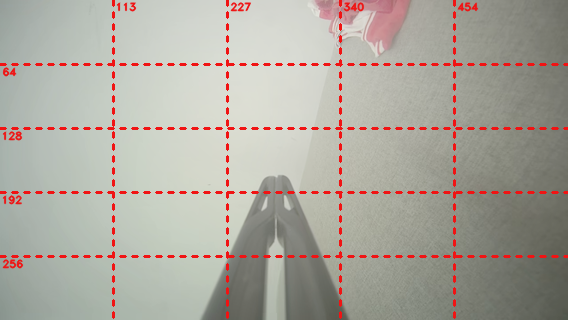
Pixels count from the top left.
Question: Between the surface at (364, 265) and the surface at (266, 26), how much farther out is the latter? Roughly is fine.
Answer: 29 cm

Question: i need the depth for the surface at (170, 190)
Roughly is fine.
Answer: 69 cm

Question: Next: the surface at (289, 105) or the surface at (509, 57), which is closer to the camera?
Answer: the surface at (509, 57)

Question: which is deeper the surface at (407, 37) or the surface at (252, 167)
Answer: the surface at (252, 167)

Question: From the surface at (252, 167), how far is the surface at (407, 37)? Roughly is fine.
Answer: 54 cm

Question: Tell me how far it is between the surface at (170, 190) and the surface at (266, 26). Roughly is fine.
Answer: 55 cm

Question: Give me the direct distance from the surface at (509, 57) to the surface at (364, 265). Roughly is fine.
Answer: 20 cm

